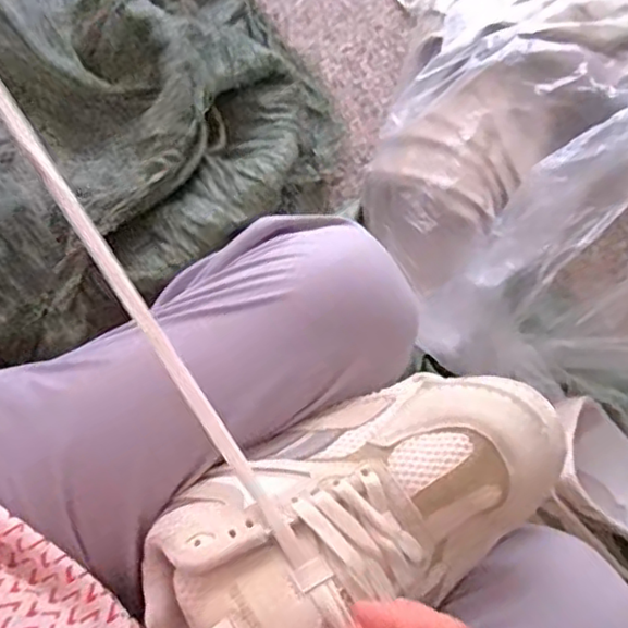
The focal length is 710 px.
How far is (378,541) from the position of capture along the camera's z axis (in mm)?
335

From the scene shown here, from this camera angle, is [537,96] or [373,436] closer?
[373,436]

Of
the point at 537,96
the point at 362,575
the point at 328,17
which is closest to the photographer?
the point at 362,575

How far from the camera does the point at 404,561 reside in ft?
1.107

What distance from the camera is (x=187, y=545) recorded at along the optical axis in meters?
0.335

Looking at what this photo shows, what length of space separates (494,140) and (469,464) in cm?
46.5

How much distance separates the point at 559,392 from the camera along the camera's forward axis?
746 millimetres

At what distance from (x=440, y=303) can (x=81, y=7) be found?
1.780 feet

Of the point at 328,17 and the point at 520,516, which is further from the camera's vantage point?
the point at 328,17

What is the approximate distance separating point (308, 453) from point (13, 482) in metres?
0.150

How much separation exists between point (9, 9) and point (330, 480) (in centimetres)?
67.6

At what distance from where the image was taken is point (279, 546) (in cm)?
33.1

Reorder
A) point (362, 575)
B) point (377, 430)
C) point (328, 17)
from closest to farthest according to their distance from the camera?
point (362, 575) < point (377, 430) < point (328, 17)

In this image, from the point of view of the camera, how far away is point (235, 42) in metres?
0.822

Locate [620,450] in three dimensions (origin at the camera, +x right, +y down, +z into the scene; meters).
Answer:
(0.339, 0.150, 0.789)

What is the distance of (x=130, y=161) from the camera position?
0.762m

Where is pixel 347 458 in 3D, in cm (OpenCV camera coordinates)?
(1.7, 7.2, 35.5)

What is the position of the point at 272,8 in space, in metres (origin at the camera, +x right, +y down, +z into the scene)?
(-0.053, -0.397, 0.917)

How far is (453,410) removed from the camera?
13.84 inches

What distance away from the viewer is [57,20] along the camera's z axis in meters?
0.842

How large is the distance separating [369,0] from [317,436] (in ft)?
2.402

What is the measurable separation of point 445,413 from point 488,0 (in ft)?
1.860
